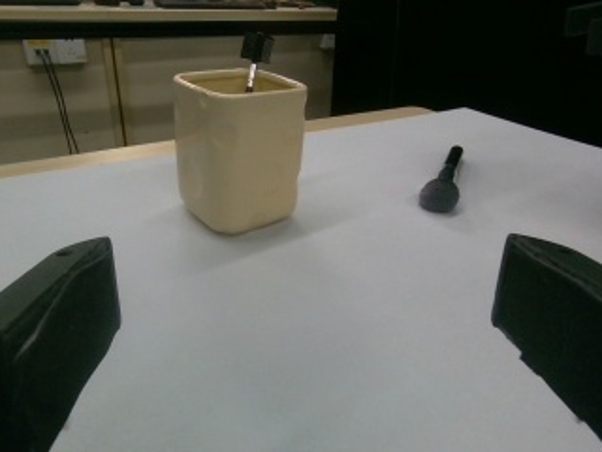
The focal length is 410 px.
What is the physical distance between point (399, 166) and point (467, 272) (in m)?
0.194

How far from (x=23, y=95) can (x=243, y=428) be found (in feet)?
4.578

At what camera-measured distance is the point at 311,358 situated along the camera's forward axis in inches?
8.71

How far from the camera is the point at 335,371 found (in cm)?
21.6

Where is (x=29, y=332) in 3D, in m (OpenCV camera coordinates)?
(-0.042, 0.016, 0.059)

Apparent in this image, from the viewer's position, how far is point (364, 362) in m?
0.223

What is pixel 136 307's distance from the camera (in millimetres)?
239

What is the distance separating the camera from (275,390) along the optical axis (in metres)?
0.201

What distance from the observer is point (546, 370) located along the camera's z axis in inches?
3.20

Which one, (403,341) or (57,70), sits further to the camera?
(57,70)

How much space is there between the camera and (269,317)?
0.245m

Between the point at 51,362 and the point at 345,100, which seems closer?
the point at 51,362

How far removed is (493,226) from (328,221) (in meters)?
0.145

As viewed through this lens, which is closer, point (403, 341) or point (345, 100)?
point (403, 341)

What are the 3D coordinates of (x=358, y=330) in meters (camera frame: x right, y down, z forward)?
(0.033, 0.061, 0.244)

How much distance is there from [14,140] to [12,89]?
0.158m

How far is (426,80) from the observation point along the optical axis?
4.644 feet
